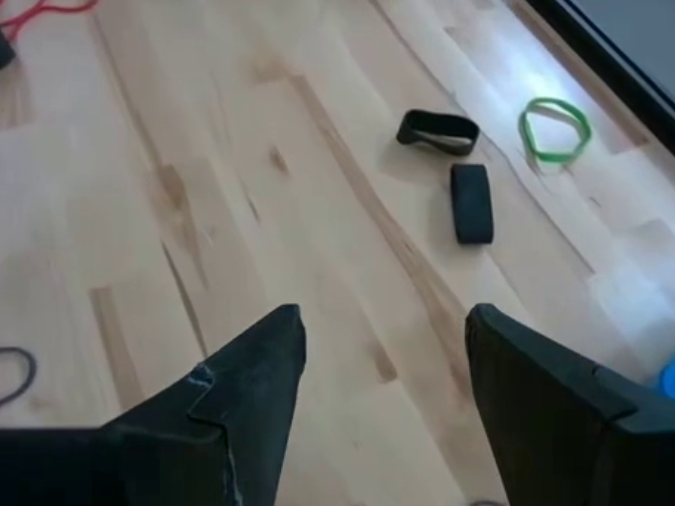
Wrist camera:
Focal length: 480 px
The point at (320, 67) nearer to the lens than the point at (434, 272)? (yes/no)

no

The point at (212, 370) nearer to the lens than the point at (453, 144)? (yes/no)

yes

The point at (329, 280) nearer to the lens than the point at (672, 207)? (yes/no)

yes

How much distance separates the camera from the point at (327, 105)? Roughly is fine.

34 cm

